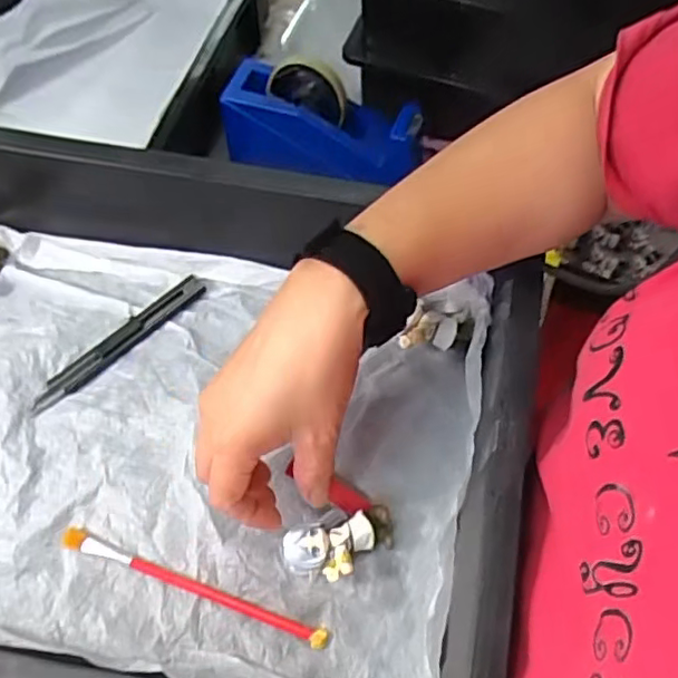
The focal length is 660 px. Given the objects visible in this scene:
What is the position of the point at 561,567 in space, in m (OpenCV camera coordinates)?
(0.095, 0.098, 0.267)

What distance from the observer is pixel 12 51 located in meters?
0.71

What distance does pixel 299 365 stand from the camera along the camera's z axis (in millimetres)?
302

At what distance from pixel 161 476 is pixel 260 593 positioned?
0.10 metres

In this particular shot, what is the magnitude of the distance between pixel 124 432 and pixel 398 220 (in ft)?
0.73

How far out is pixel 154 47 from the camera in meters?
0.75

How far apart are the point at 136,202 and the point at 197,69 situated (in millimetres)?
239

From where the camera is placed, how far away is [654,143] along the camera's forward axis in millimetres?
302

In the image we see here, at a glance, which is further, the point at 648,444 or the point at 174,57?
the point at 174,57

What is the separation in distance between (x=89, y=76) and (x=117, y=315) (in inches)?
15.46

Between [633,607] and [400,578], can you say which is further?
[400,578]

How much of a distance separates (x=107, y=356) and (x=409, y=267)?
22.5 cm

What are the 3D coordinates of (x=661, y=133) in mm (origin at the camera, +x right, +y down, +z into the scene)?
(140, -86, 297)

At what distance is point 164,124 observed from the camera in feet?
2.16

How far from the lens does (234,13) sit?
0.69 m

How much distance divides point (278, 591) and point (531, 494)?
153 mm

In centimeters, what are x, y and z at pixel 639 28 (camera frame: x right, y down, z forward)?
(14.0, -14.1, 32.7)

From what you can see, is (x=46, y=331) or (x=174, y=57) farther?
(x=174, y=57)

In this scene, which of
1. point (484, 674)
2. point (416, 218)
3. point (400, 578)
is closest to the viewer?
point (484, 674)

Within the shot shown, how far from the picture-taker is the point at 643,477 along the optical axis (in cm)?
23.2

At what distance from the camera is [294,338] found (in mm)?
301

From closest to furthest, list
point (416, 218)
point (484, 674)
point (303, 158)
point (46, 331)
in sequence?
point (484, 674), point (416, 218), point (46, 331), point (303, 158)

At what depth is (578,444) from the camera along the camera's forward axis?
0.890 feet
